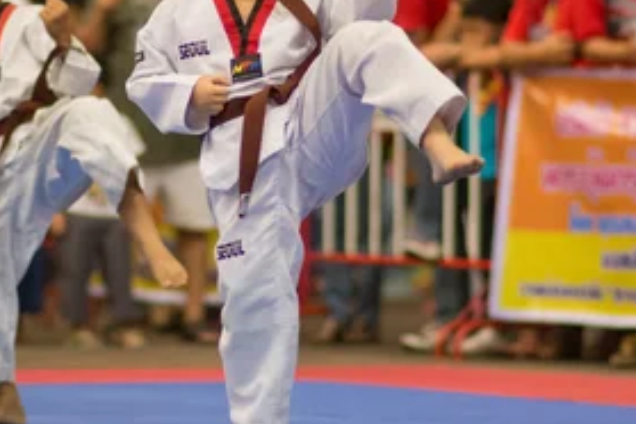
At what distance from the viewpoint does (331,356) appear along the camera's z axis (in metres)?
11.2

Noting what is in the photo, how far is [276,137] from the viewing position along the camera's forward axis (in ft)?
19.6

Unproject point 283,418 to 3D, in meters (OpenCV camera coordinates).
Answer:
(-0.08, 0.51, 5.93)

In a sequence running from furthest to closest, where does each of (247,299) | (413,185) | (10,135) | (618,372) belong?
(413,185) > (618,372) > (10,135) > (247,299)

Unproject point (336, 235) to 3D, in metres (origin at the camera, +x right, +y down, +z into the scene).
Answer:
(0.09, 0.12, 11.99)

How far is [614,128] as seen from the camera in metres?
10.5

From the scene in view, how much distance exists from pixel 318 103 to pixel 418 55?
408 mm

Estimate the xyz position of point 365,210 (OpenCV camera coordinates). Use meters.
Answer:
(0.24, -0.01, 12.06)

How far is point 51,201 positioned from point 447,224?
152 inches

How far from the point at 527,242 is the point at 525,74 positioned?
30.1 inches

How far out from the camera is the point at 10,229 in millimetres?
7599

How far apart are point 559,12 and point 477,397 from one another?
97.7 inches

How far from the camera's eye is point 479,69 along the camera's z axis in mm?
11097

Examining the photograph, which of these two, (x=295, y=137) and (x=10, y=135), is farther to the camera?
(x=10, y=135)

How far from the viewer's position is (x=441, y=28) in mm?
11854

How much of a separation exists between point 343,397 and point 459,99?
3494 millimetres

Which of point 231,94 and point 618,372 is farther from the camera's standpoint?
point 618,372

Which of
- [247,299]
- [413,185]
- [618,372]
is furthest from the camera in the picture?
[413,185]

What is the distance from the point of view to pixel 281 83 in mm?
6020

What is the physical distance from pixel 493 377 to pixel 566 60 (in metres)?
1.57

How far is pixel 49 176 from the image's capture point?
7.61 meters

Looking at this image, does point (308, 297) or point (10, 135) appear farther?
point (308, 297)

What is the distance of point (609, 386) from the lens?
931 cm
